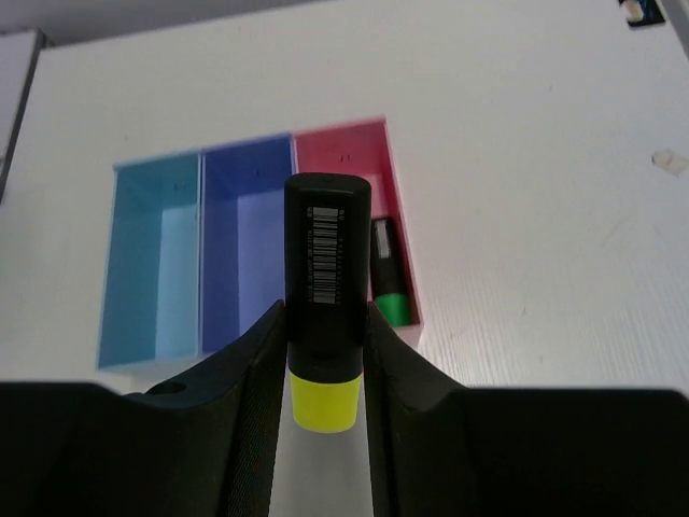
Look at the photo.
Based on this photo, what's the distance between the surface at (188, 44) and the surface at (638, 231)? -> 19.7 in
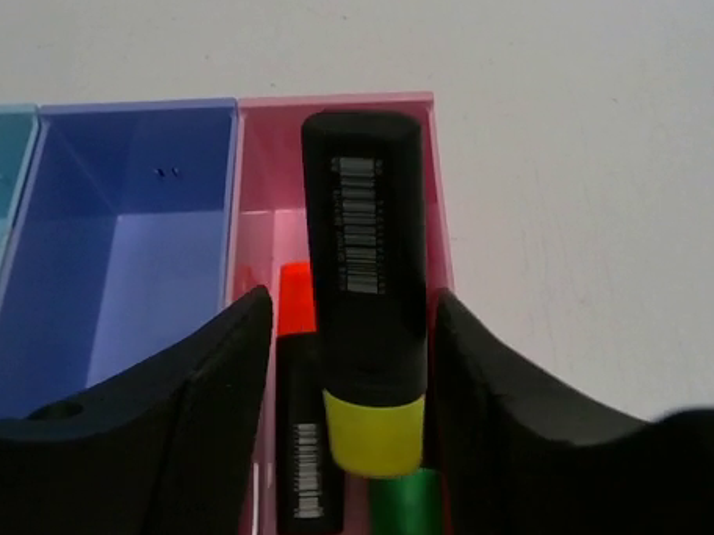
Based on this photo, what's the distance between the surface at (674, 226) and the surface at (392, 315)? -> 8.3 in
